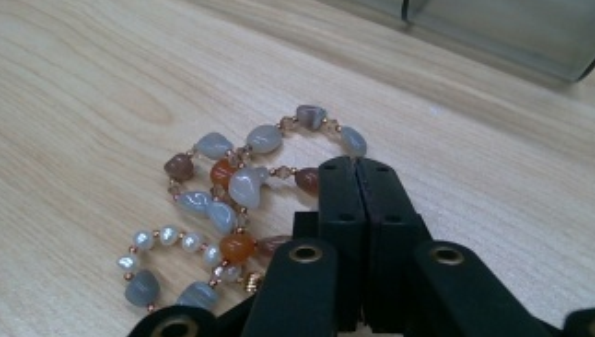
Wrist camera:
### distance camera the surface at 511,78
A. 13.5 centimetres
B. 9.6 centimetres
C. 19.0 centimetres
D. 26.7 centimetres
A

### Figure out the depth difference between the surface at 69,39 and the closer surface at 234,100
2.1 centimetres

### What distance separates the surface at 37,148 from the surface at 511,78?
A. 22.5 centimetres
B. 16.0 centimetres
B

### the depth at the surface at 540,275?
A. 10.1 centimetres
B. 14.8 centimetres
A

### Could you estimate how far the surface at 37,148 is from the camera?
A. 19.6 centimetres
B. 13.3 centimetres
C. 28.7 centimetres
B

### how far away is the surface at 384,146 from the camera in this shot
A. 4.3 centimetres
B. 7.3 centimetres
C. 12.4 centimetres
C

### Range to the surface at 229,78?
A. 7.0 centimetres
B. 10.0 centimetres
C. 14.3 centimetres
C

